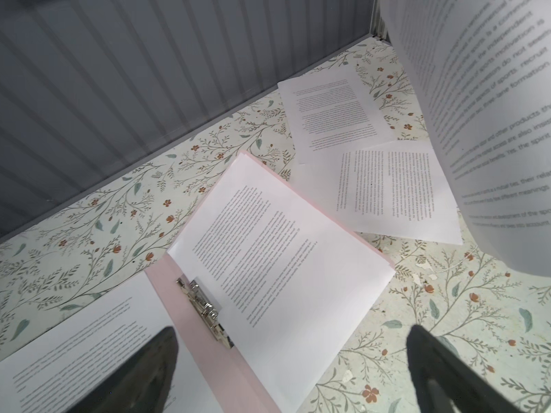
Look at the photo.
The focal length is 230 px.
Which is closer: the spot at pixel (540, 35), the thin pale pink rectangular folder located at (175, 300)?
the spot at pixel (540, 35)
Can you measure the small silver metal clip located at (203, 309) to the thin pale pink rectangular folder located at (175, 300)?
0.052m
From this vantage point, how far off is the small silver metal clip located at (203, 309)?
0.364m
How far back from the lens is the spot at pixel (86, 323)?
0.358m
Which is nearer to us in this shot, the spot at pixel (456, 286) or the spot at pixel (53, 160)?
the spot at pixel (456, 286)
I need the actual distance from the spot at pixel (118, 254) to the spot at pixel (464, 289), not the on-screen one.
0.576m
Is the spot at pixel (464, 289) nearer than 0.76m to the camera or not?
yes
